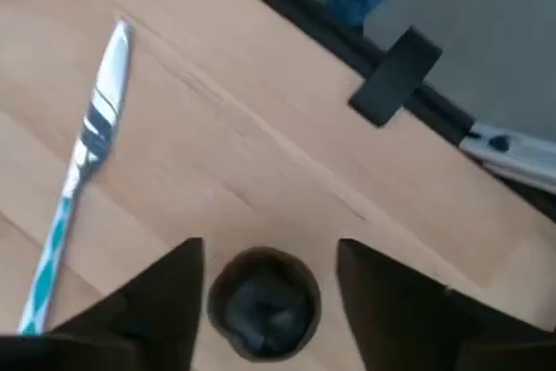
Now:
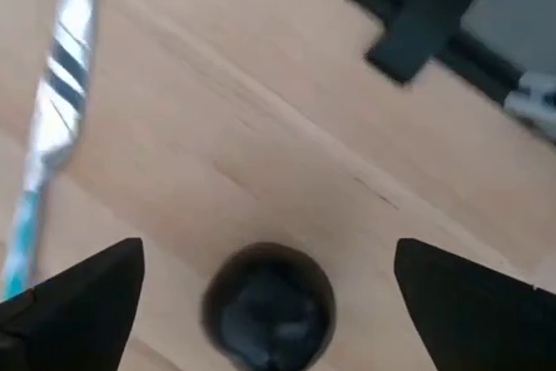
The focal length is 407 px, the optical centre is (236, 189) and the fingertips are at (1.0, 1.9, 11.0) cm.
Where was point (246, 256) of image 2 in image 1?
[246, 257]
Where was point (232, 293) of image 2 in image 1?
[234, 287]
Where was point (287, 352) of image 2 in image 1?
[278, 337]
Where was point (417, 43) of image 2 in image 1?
[390, 94]
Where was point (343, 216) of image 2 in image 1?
[327, 229]
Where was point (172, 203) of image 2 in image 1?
[185, 213]
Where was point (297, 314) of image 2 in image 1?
[289, 305]
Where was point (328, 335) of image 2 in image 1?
[314, 323]
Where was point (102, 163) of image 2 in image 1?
[128, 177]
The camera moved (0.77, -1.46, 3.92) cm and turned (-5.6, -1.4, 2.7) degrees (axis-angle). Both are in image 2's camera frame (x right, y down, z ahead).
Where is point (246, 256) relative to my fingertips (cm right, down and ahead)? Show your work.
Same point in image 1: (246, 257)
Lens distortion: small
Without the rotation = (246, 257) rotated by (5.6, 1.4, -2.7) degrees = (258, 216)
Parallax in y = 216 − 256 = -40 px
Pixels from centre = 216 − 189 = 27 px
Depth = (focal length × move down − pixels from centre × move ahead) / parallax = (407 × (-1.46) − 27 × 3.92) / (-40) = (-594.22 − 105.84) / (-40) = -700.06 / (-40) = 17.5 cm
Right of the camera = (x − centre x) × depth / focal length = (246 − 236) × 17.5 / 407 = 0.4 cm
Down from the camera = (y − centre y) × depth / focal length = (256 − 189) × 17.5 / 407 = 2.9 cm
Offset = (right, down, depth) − fingertips = (0.4, 2.9, 17.5) − (1.0, 1.9, 11.0) = (-0.6, 1.0, 6.5) cm
If I closed now, would that point be between the fingertips? no
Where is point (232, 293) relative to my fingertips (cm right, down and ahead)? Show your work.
Same point in image 1: (234, 287)
Lens distortion: small
Without the rotation = (234, 287) rotated by (5.6, 1.4, -2.7) degrees = (248, 246)
Parallax in y = 246 − 293 = -47 px
Pixels from centre = 246 − 189 = 57 px
Depth = (focal length × move down − pixels from centre × move ahead) / parallax = (407 × (-1.46) − 57 × 3.92) / (-47) = (-594.22 − 223.44) / (-47) = -817.66 / (-47) = 17.4 cm
Right of the camera = (x − centre x) × depth / focal length = (232 − 236) × 17.4 / 407 = -0.2 cm
Down from the camera = (y − centre y) × depth / focal length = (293 − 189) × 17.4 / 407 = 4.4 cm
Offset = (right, down, depth) − fingertips = (-0.2, 4.4, 17.4) − (1.0, 1.9, 11.0) = (-1.2, 2.5, 6.4) cm
If I closed now, would that point be between the fingertips? no
